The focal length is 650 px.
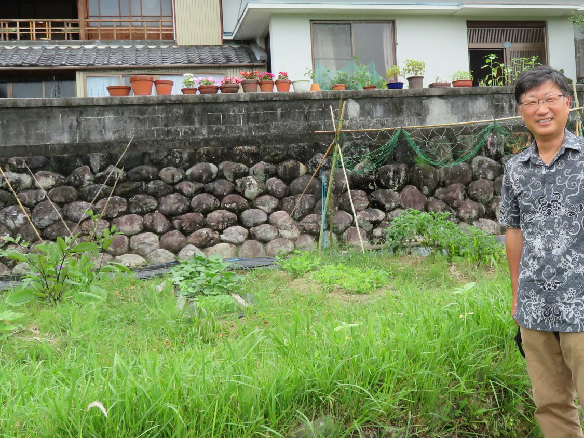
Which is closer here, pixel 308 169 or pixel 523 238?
pixel 523 238

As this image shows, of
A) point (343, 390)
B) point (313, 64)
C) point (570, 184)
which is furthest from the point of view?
point (313, 64)

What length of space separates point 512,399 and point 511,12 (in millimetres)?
10725

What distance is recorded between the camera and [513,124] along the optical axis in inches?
342

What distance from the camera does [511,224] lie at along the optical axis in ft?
9.29

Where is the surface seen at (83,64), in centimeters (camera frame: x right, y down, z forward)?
(-378, -285, 1236)

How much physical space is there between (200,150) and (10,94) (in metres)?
6.57

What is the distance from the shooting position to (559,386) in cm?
269

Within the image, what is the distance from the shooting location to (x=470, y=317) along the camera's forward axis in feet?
12.0

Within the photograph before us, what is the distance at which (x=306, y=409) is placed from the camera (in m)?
2.99

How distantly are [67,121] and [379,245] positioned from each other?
13.0 ft

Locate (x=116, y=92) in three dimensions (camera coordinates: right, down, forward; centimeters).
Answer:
(-255, -188, 987)

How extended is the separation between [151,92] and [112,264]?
4.32 m

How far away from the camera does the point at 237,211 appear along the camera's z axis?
822 centimetres

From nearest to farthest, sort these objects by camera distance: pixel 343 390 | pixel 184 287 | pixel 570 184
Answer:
pixel 570 184
pixel 343 390
pixel 184 287

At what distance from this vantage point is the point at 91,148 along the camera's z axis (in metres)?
8.02

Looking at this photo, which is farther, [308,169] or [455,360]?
[308,169]

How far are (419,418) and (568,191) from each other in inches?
51.1

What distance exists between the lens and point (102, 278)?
647 centimetres

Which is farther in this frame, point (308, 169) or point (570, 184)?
point (308, 169)

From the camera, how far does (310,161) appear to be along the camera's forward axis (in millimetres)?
8306

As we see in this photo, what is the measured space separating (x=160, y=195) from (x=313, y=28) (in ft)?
18.4

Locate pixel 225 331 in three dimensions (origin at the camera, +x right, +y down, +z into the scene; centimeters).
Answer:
(-43, 74, 448)
